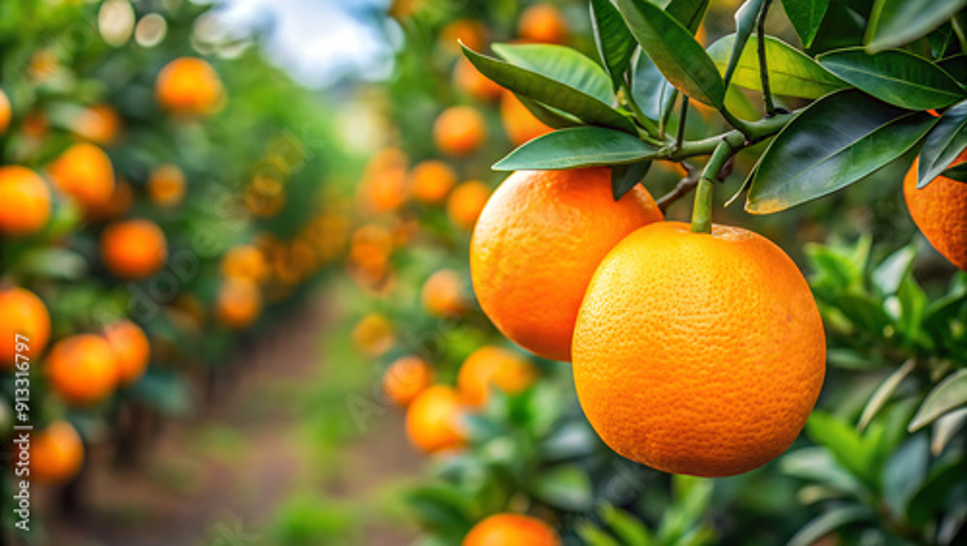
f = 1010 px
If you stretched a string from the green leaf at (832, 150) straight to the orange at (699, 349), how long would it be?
About 75 millimeters.
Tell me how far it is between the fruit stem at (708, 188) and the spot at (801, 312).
About 48 millimeters.
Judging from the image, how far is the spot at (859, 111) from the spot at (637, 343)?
About 103 millimeters.
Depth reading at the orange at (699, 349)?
About 303 millimeters.
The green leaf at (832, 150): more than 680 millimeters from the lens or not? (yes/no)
No.
